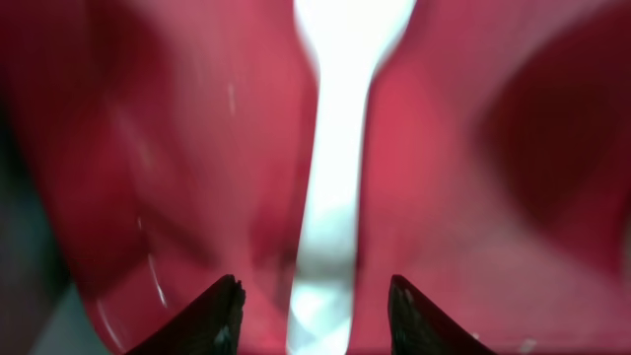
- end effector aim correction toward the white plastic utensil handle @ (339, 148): 0.008 metres to the right, 0.039 metres up
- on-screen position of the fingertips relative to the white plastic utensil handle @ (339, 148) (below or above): below
